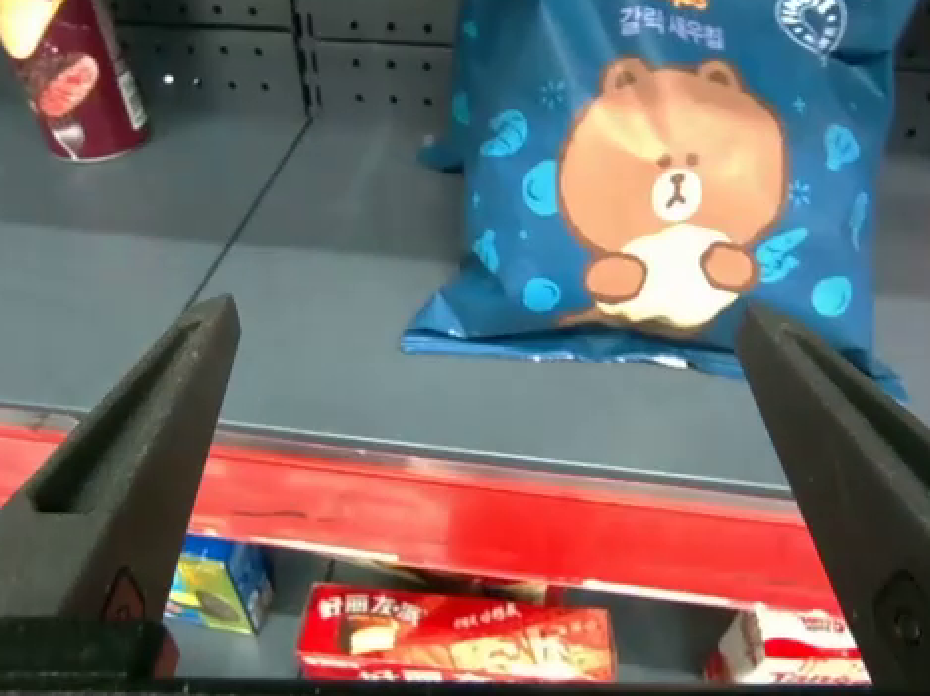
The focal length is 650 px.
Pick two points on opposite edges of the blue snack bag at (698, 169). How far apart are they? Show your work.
True size ≈ 24.8 cm
Opposite edges: (424, 150), (875, 182)
Size in the image = √((875 − 424)² + (182 − 150)²) = 452 px
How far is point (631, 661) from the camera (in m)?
0.60
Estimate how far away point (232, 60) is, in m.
0.45
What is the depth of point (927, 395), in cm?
28.5
